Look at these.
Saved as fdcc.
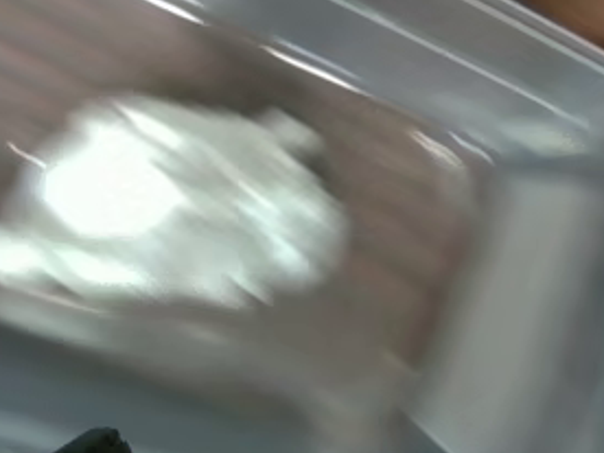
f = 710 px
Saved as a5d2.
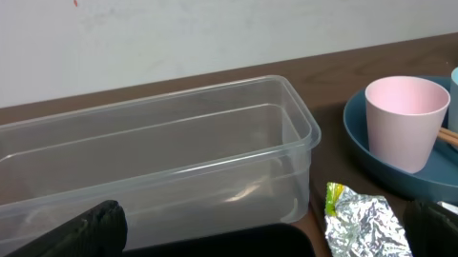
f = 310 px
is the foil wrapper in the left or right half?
Right

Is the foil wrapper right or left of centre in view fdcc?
Left

